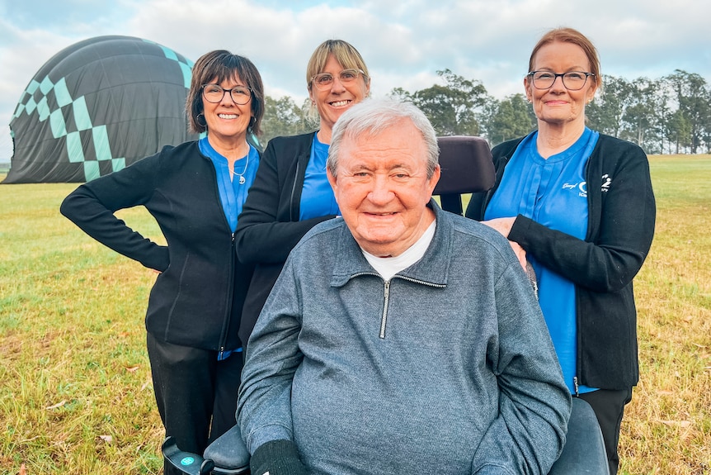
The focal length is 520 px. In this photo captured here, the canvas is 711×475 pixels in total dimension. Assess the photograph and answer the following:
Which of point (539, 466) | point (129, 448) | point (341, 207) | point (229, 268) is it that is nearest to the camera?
point (539, 466)

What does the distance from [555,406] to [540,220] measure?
0.75 meters

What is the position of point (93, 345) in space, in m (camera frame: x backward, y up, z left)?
(-4.85, -1.02, 2.46)

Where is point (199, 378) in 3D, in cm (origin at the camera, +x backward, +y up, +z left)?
(-247, -68, 75)

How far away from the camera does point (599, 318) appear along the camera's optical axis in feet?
6.45

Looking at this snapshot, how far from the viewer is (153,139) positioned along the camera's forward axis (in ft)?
65.4

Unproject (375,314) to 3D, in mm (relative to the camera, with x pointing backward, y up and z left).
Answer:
(-1777, -264, -70)

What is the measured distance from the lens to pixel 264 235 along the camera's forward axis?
216 cm

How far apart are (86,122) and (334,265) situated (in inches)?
807

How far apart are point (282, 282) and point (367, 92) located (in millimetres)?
1110

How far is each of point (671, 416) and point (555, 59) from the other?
2665 millimetres

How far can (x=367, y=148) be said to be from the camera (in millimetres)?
1788

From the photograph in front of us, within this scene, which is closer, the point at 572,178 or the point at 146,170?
the point at 572,178

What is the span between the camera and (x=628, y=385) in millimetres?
2004

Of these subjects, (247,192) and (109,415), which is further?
(109,415)

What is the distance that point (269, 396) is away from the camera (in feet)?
6.13

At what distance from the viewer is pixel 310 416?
69.9 inches

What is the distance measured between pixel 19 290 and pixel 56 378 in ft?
10.8

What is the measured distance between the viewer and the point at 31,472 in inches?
117

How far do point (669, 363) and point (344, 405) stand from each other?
3560 millimetres

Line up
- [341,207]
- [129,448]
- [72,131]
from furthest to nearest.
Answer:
[72,131], [129,448], [341,207]

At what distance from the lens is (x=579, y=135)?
2.16 metres
